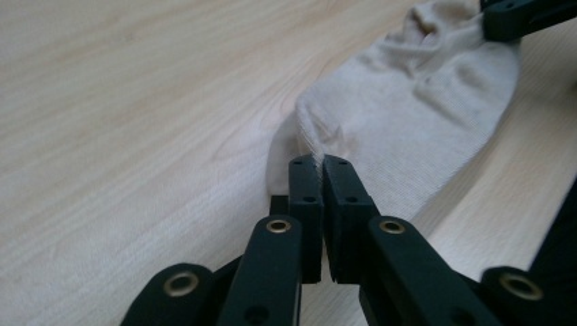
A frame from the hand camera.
point (289,258) compared to point (286,114), nearer ... point (289,258)
point (157,49) compared to point (403,132), nearer ... point (403,132)
point (452,113) compared to point (475,163), nearer ... point (452,113)
depth reading for point (157,266) (inches) ... 5.0
